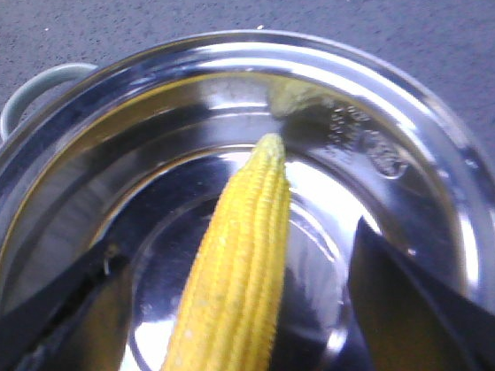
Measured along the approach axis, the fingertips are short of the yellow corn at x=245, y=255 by 81 mm.
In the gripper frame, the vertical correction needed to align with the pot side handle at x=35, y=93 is 10 mm up.
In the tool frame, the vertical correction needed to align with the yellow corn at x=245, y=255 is 51 mm down.
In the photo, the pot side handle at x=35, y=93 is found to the left of the gripper.
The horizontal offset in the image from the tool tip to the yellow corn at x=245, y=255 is 5 mm right.
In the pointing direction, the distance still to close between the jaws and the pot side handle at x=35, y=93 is 156 mm.
